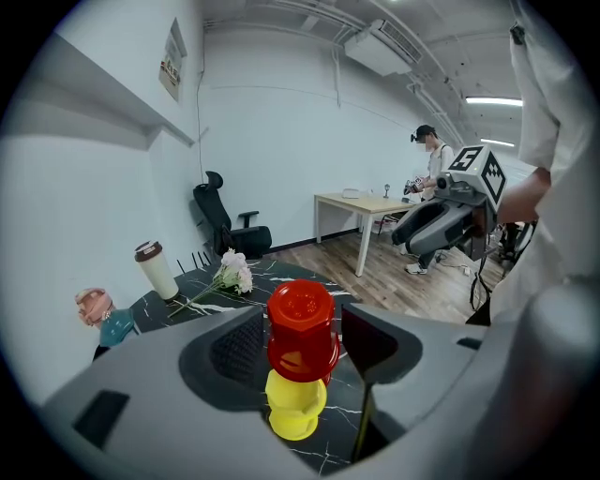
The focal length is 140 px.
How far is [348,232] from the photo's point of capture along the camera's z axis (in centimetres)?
245.1

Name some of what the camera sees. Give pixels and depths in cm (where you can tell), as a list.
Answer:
- small red plastic cup [303,328]: 7.6 cm
- small yellow plastic cup [294,412]

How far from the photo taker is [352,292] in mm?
1297

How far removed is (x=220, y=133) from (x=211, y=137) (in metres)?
0.105

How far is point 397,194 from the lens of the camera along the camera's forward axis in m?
2.647

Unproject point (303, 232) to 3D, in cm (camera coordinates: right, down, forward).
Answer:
(1.2, -5.5, 207.1)

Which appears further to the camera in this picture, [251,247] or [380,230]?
[380,230]

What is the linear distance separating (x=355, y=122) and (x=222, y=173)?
1991 millimetres

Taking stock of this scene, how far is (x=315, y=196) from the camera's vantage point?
75.16 inches

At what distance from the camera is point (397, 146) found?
2.196 meters

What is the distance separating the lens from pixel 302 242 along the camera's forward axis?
2.117m

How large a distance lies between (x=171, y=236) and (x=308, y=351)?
111.7cm

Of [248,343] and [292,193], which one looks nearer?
[248,343]

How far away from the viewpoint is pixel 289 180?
1.686 metres

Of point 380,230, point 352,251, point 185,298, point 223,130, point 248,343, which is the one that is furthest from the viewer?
point 380,230

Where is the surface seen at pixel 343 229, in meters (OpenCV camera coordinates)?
(0.706, -0.128, 2.373)

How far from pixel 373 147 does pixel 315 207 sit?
146.8 centimetres

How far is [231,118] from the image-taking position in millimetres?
1136
